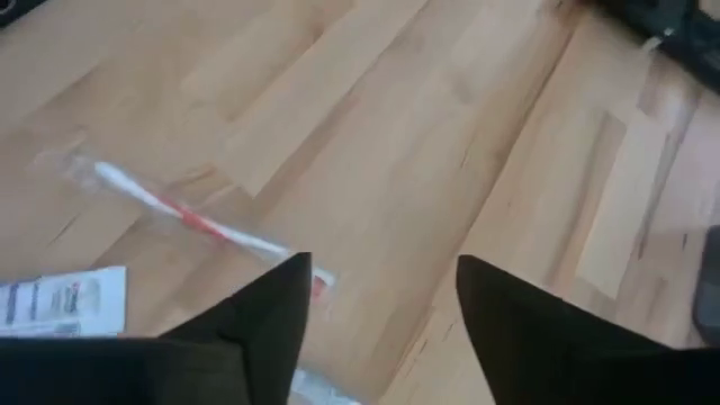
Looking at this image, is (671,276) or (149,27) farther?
(671,276)

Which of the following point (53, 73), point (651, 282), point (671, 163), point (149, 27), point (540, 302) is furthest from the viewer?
point (671, 163)

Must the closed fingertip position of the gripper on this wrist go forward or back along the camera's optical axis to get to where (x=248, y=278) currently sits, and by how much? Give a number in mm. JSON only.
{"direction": "forward", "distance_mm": 116}

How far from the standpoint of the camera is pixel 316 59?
0.287 metres

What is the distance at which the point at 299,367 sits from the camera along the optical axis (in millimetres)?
217

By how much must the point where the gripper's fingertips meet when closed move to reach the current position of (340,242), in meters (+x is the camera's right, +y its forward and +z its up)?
(-0.022, 0.138, -0.007)

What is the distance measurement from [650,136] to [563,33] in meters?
0.136

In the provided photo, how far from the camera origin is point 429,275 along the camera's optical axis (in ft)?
0.840

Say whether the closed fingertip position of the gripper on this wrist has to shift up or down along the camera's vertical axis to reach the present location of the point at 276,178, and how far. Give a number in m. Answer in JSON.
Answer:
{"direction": "up", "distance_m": 0.037}

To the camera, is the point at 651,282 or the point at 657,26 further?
the point at 657,26

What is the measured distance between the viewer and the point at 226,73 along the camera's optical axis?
26.3cm

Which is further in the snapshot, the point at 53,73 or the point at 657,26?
the point at 657,26

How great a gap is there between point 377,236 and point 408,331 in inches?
2.61

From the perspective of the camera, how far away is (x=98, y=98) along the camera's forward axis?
0.235 metres

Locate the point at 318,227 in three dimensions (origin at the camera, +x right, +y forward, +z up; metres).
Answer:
(-0.025, 0.247, -0.016)

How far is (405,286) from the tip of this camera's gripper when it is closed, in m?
0.147

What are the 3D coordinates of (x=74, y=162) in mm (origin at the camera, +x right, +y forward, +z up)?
(-172, 220, 26)

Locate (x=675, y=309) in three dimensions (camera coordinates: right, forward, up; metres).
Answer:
(0.268, 0.303, -0.088)

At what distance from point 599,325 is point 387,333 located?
0.185 m

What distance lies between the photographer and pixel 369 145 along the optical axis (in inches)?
10.83

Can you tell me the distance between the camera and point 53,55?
236mm

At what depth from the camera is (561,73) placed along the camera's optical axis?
13.91 inches

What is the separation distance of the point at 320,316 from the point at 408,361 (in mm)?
65

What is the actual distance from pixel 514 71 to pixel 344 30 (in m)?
0.163

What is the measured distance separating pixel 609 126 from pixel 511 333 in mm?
360

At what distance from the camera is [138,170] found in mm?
228

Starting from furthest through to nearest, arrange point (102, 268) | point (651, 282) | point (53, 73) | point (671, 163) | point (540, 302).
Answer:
point (671, 163) > point (651, 282) > point (53, 73) > point (102, 268) > point (540, 302)
